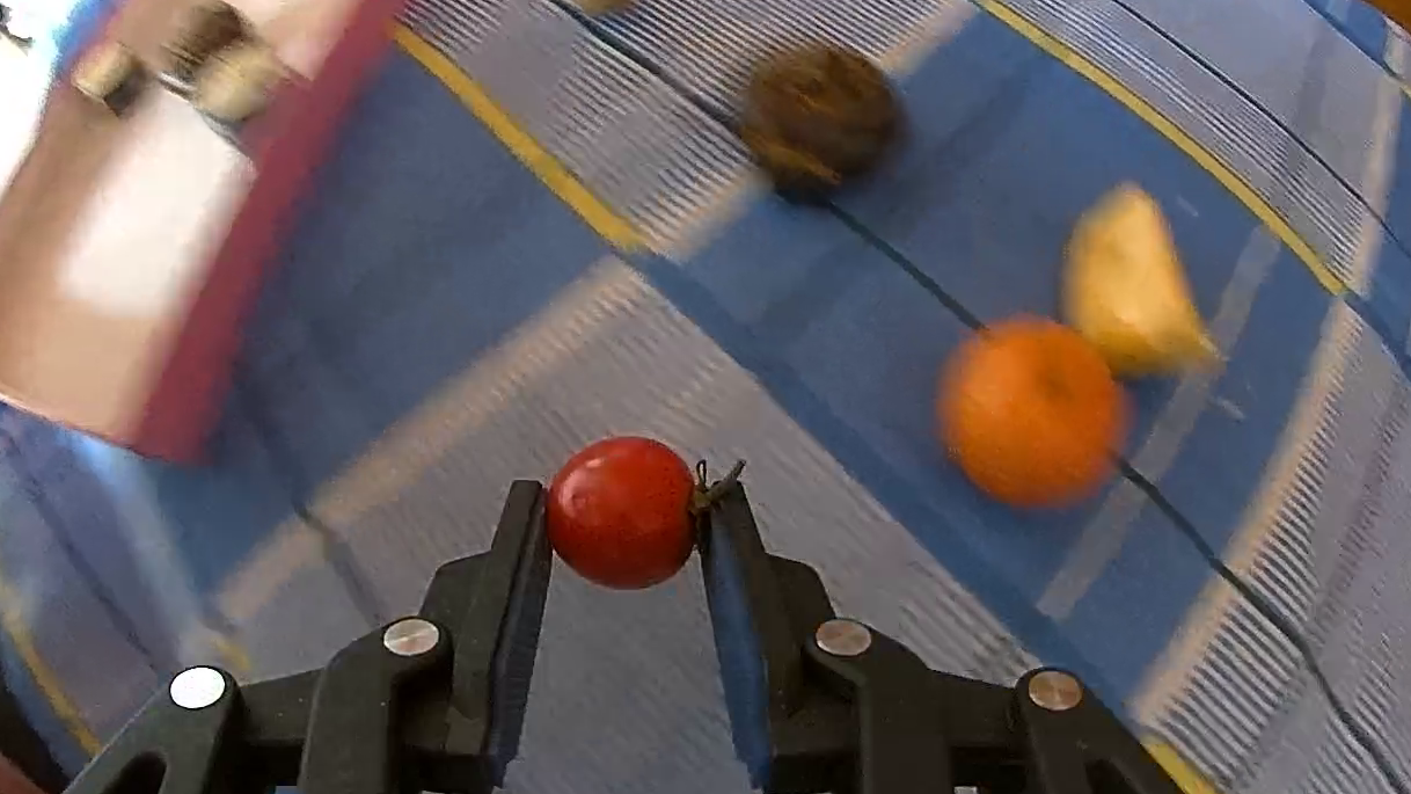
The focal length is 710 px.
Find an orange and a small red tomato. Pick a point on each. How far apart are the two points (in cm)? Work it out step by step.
Orange: pixel (1029, 403), depth ≈ 12.2 cm
Small red tomato: pixel (623, 493), depth ≈ 10.7 cm
Gap across the image ≈ 7.9 cm
Depth gap = 12.2 − 10.7 = 1.5 cm
Straight-line distance = √(gap across the image² + depth gap²) = √(7.9² + 1.5²) = 8.0 cm
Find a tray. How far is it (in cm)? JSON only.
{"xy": [108, 283], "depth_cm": 22.2}
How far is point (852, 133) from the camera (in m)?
0.17
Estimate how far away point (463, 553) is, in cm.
15.7
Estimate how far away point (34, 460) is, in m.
0.20
